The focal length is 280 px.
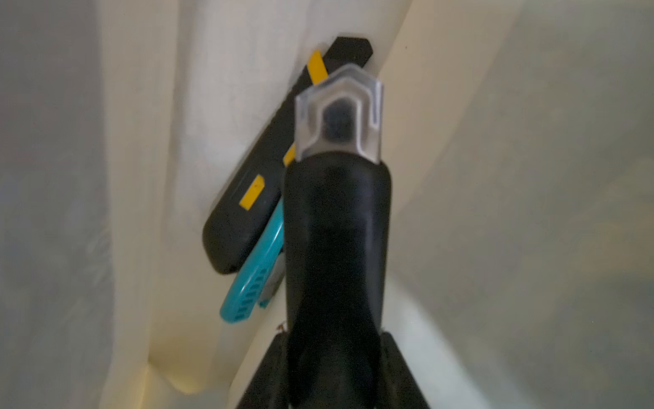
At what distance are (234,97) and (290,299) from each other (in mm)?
130

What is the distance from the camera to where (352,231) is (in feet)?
0.234

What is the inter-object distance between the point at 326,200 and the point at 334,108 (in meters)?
0.021

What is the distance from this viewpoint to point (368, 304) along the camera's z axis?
0.252ft

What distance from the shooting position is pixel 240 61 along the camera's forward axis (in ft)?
0.534

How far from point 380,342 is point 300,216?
0.150 ft

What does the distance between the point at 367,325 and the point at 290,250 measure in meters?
0.028

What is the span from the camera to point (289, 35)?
151 millimetres

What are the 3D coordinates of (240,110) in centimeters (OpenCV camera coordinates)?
(-5.1, -5.3, 16.7)

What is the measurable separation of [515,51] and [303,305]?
13.0 cm

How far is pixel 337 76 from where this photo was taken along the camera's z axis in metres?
0.069

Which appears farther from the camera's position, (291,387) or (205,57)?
(205,57)

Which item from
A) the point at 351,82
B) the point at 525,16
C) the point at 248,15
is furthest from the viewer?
the point at 248,15

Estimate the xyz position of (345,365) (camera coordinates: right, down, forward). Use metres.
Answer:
(0.005, 0.041, 0.079)

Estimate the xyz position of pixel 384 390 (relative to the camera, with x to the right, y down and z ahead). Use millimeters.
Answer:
(15, 45, 75)

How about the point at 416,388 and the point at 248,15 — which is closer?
the point at 416,388

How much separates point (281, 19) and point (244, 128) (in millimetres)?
60

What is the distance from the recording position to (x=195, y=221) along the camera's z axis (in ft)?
0.622

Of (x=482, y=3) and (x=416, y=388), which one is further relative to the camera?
(x=482, y=3)

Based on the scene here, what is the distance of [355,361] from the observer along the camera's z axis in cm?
8.0

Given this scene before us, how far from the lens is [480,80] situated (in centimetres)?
12.4

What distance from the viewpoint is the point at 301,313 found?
0.079 meters

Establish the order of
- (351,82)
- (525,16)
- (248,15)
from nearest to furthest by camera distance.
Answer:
(351,82), (525,16), (248,15)
